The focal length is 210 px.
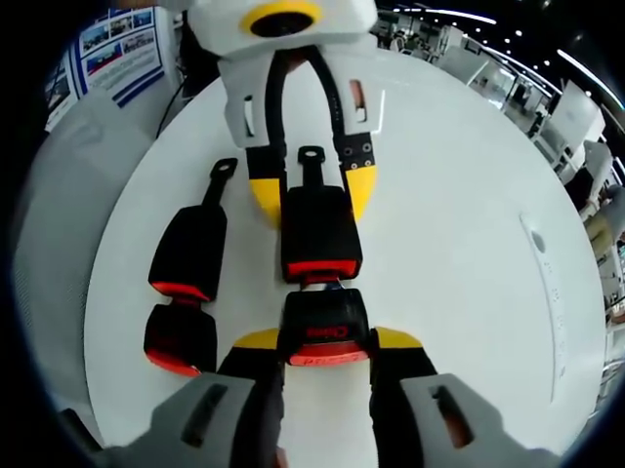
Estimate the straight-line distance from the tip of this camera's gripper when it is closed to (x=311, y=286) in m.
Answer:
0.033

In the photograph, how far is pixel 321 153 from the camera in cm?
20.6

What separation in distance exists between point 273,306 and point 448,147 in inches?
12.86

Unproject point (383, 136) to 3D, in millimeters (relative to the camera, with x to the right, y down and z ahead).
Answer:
(86, -138, 247)

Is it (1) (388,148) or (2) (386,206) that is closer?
(2) (386,206)

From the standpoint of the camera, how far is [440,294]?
144 millimetres

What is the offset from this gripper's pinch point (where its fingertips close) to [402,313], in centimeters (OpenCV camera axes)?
(5.7, -0.6, 1.1)

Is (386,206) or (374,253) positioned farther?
(386,206)

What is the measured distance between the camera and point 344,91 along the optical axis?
9.7 centimetres

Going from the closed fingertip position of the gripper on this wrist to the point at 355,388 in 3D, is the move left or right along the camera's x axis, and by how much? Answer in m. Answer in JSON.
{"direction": "right", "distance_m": 0.020}

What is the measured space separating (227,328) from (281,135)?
13.6cm

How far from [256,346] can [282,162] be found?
11.0 cm

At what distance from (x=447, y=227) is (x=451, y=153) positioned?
6.18 inches

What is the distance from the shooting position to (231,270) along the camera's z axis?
0.484ft

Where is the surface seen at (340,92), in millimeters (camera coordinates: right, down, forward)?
(12, -85, 98)

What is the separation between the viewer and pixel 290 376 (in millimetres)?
113

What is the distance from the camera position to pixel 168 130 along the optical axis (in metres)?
0.263

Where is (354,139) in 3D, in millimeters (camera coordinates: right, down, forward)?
(22, -62, 118)

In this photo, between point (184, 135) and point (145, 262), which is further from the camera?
point (184, 135)

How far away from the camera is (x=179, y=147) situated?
9.06 inches

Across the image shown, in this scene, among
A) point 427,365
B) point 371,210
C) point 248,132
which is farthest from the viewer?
point 371,210

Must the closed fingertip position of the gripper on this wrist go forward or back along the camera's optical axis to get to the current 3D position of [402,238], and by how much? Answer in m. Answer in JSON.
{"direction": "forward", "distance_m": 0.044}

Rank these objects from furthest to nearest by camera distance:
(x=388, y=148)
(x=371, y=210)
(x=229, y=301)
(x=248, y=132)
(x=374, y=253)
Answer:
(x=388, y=148)
(x=371, y=210)
(x=374, y=253)
(x=229, y=301)
(x=248, y=132)

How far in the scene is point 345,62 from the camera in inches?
3.30

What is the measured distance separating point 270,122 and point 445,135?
1.056 ft

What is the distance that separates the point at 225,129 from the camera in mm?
248

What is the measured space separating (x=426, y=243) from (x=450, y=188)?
9.8 cm
